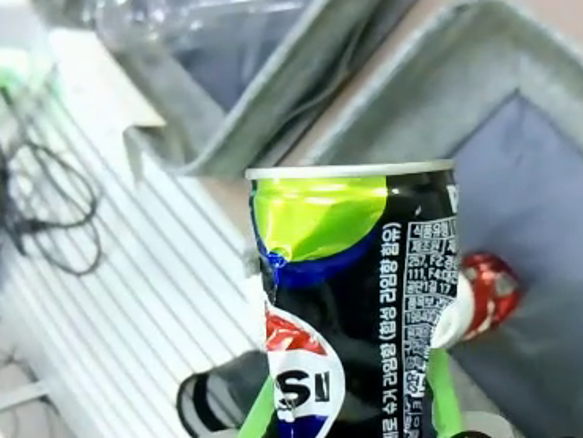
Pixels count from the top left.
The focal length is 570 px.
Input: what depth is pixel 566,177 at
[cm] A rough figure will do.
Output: 34 cm
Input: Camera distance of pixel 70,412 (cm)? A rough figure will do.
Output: 77 cm
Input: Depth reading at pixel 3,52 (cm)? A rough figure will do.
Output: 74 cm
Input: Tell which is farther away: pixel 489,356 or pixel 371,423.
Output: Pixel 489,356
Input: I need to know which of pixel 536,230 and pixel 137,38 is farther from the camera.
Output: Pixel 137,38
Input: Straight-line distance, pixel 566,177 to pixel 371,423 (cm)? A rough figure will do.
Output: 28 cm
